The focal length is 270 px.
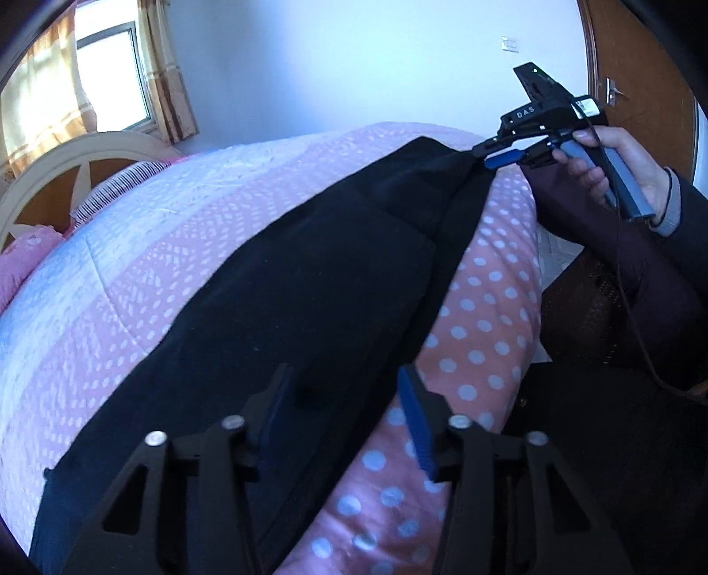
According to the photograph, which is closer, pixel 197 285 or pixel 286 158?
pixel 197 285

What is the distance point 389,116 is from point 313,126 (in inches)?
21.29

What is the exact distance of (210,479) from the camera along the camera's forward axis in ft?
0.163

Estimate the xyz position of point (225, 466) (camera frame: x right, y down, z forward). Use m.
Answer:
(-0.031, 0.042, 0.055)

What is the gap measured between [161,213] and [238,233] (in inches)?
13.42

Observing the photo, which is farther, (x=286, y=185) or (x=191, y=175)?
(x=191, y=175)

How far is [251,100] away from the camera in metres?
1.530

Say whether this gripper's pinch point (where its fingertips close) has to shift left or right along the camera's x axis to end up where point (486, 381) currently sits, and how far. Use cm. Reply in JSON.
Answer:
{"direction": "right", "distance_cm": 7.5}

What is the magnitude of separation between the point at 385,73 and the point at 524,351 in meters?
1.536

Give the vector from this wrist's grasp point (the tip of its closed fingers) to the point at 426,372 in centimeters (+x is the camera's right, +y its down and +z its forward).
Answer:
(4.2, 0.2, 0.4)

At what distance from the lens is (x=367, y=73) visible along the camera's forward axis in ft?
3.543

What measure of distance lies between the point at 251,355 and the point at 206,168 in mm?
835

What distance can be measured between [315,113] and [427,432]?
1834 millimetres

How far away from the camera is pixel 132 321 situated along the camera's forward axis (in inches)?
8.93

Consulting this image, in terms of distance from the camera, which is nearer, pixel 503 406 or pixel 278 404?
pixel 278 404

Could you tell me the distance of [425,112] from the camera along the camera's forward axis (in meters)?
1.096

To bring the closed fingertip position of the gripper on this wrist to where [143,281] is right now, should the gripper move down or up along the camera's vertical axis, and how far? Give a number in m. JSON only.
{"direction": "up", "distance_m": 0.062}

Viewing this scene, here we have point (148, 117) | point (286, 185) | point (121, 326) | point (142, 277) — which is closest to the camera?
point (121, 326)

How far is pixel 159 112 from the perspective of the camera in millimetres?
1147

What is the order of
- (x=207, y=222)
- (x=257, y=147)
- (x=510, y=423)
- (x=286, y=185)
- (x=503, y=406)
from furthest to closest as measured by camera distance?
(x=257, y=147)
(x=286, y=185)
(x=207, y=222)
(x=510, y=423)
(x=503, y=406)

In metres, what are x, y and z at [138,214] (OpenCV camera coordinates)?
(-0.553, -0.236, 0.538)

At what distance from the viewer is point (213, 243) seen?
11.78 inches

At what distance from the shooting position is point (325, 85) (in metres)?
1.237

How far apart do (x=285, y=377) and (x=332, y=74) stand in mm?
1729

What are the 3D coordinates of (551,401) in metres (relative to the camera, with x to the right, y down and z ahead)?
(0.154, 0.074, 0.150)

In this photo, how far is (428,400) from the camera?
89 millimetres

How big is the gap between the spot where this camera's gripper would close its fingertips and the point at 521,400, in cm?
13.6
